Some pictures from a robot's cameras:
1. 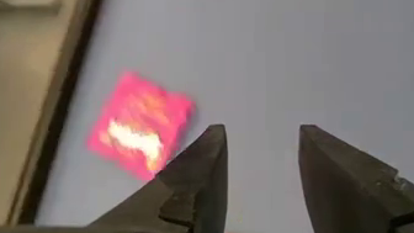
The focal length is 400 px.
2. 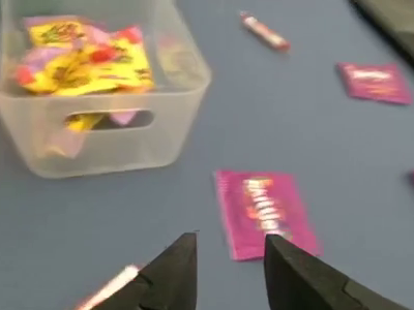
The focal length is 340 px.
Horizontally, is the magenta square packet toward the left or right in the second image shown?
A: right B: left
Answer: A
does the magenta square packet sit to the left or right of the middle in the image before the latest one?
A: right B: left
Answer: B
